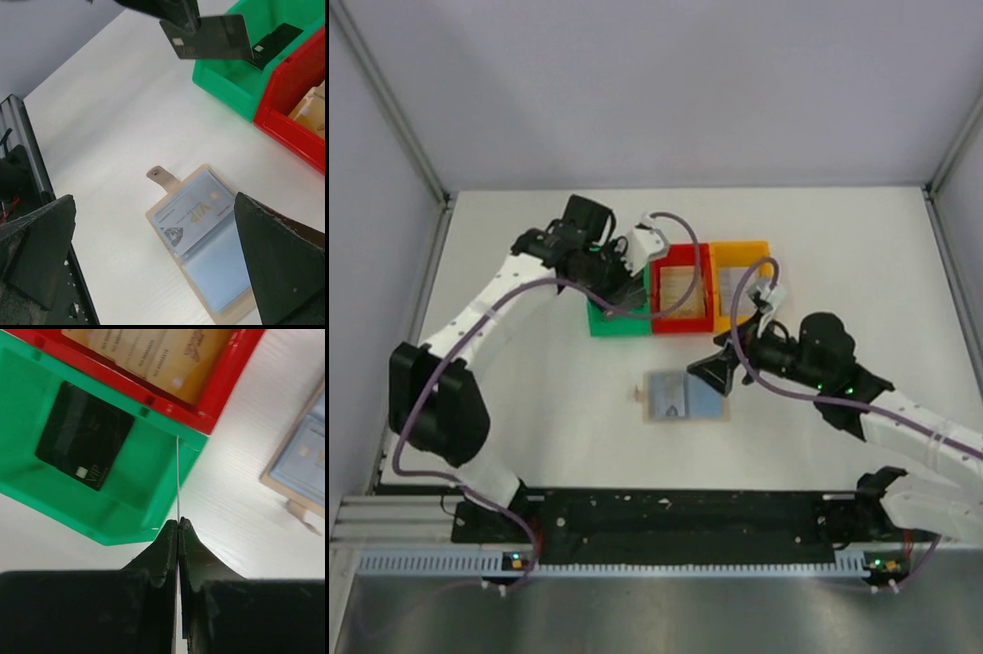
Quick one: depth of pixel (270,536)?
29.1 cm

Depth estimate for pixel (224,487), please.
28.3 cm

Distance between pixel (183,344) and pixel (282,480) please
16.5 cm

